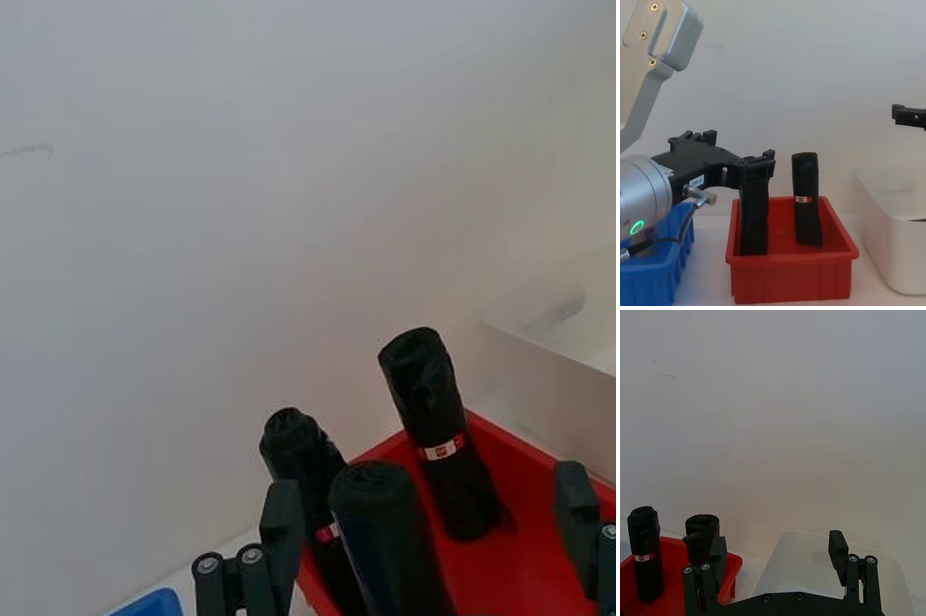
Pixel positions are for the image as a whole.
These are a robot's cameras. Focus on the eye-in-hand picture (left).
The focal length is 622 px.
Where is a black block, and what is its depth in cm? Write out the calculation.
Pixel: (386, 540)
Endpoints: (350, 556), (429, 530)
Span in the image = √((429 − 350)² + (556 − 530)²) = 83 px
Physical span ≈ 3.8 cm
Depth = focal length × physical span ÷ span in the image = 622 × 3.8 ÷ 83 = 28.5 cm
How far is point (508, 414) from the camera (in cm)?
59.2
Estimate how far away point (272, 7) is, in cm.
46.9
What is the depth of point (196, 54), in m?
0.450
